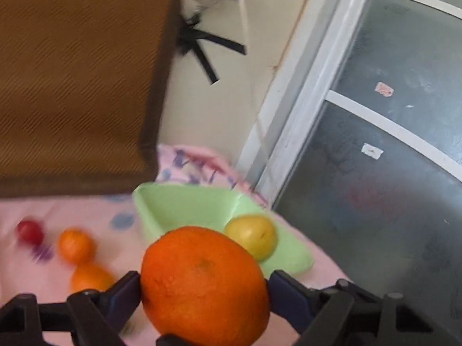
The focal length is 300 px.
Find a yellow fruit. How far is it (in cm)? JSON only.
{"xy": [251, 235], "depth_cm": 32.0}
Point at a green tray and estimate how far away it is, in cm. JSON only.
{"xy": [187, 209], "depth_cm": 37.9}
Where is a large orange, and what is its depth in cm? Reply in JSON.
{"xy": [205, 288], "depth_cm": 10.7}
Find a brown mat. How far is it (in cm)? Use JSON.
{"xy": [45, 70], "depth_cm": 31.3}
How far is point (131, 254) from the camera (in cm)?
29.9
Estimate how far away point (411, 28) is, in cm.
36.6
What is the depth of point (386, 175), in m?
0.444
